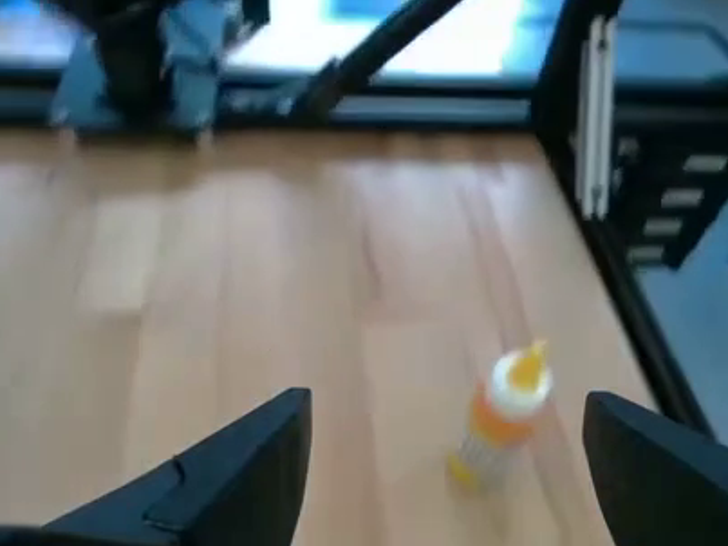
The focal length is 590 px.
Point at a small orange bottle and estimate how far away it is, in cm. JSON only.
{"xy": [513, 395], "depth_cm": 26.5}
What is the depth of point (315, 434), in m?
0.34
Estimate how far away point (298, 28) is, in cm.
60.5
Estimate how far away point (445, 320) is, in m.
0.41
